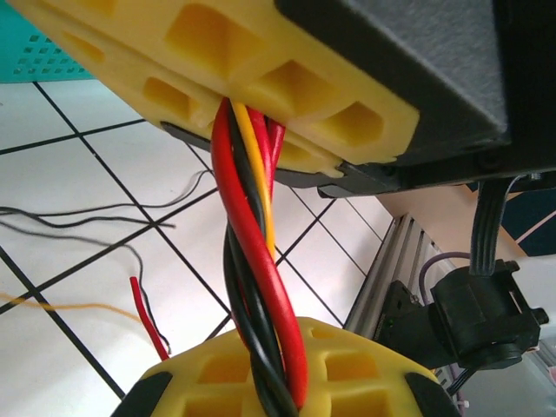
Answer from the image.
Guess how far the spot at (134, 331) is from the lens. I need it in centimetres. Roughly is fine. Spell it out.

twenty-three centimetres

Please give distance of the spot at (209, 247) from the spot at (134, 331). I need it in centimetres. Roughly is fine. Spell it out.

ten centimetres

Work out whether the spot at (36, 167) or the spot at (350, 336) is the more distant one.

the spot at (36, 167)

Find the depth of the spot at (407, 379). I need it in centimetres. Roughly is fine. Spell it out.

six centimetres

